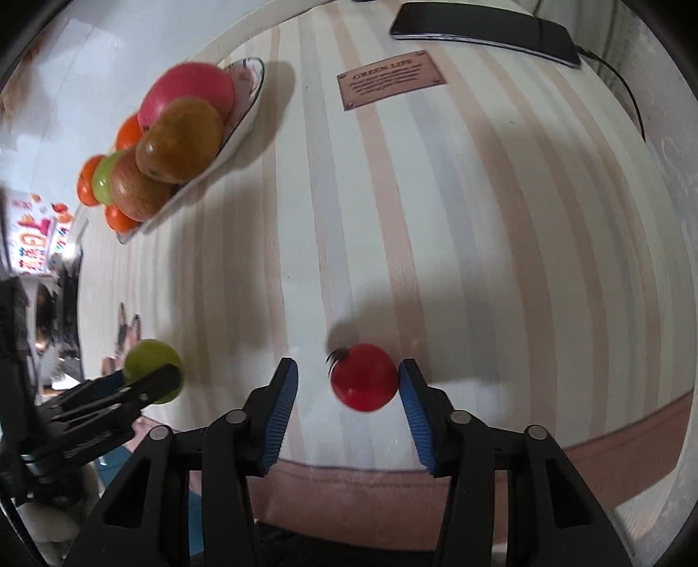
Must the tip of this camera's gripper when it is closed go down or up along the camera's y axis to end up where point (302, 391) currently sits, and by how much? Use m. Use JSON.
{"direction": "down", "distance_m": 0.021}

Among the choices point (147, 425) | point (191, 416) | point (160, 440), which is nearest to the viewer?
point (160, 440)

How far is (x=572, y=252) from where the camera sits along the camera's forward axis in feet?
0.328

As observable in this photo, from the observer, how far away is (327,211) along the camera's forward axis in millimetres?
155

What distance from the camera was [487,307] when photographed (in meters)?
0.118

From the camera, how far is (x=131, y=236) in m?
0.242

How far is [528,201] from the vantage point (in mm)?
110

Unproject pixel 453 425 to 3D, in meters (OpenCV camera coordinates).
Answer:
(0.032, 0.039, 0.070)

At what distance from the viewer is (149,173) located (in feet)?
0.447

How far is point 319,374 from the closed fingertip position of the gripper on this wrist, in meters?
0.028

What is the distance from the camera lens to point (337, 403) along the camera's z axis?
0.474 ft

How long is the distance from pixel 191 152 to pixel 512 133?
19.6 cm

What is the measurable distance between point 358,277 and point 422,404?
79 mm

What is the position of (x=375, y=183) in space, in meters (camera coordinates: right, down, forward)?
(0.016, -0.064, 0.145)

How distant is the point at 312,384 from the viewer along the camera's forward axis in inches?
5.96

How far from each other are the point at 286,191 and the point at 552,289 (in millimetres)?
169

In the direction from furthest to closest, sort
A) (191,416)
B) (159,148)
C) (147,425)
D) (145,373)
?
(147,425), (191,416), (145,373), (159,148)

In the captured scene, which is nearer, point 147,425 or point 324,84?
point 324,84

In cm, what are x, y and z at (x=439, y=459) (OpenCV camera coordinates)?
(2.5, 4.5, 6.2)

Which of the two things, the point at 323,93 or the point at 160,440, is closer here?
the point at 160,440

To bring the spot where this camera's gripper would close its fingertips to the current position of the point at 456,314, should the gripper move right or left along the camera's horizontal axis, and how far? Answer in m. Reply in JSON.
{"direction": "right", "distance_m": 0.052}

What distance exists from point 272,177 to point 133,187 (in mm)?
116

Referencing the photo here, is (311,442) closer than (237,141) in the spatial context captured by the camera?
Yes

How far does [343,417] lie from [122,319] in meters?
0.336

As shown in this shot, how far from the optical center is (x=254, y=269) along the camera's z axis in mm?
175

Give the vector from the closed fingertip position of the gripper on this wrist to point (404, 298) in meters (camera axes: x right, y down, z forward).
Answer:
(0.028, -0.035, 0.005)

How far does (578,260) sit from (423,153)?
10.3 cm
